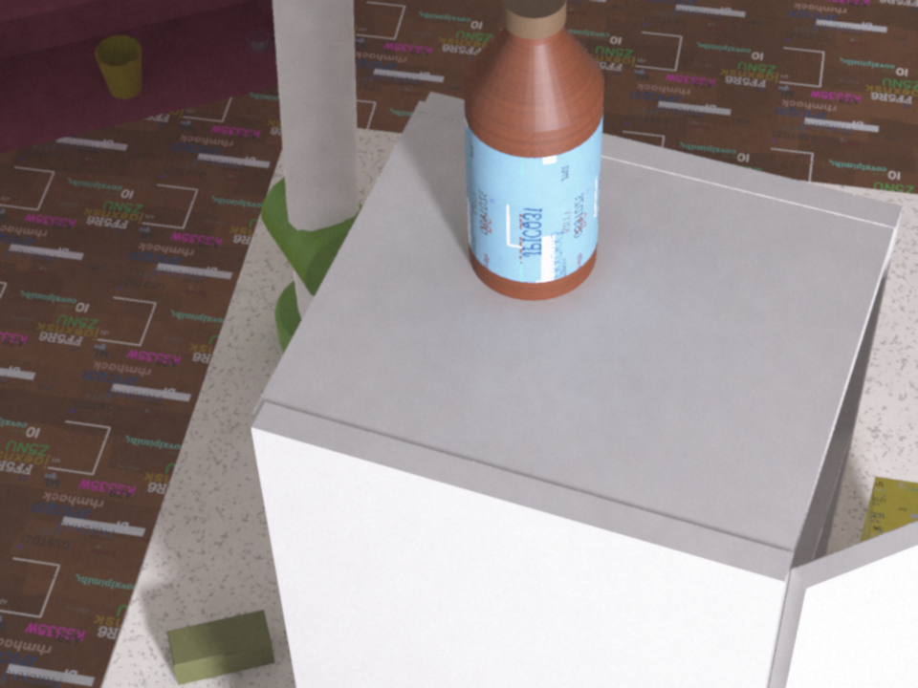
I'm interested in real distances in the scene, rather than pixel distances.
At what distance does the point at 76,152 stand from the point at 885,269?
2313 millimetres

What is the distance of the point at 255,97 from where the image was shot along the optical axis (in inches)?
130.77

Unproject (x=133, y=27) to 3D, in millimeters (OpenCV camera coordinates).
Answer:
(-549, -534, 3415)

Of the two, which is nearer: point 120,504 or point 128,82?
point 120,504

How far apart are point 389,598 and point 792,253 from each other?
286 mm

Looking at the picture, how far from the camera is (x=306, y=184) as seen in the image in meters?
1.60

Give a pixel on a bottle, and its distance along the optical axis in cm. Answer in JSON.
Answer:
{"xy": [533, 154], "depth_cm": 98.0}

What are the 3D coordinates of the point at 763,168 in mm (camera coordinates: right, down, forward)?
(480, -277, 3194)

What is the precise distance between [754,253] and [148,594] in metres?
0.71

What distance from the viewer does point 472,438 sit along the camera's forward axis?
101.0 cm

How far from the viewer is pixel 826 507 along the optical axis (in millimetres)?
1197

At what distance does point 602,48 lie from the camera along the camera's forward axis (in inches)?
132.91

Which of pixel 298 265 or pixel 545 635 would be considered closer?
pixel 545 635

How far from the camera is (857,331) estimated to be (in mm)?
1048

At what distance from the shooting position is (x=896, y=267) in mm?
1813

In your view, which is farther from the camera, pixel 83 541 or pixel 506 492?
pixel 83 541

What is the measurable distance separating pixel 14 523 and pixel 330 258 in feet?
4.31

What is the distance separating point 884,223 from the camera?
3.587 feet
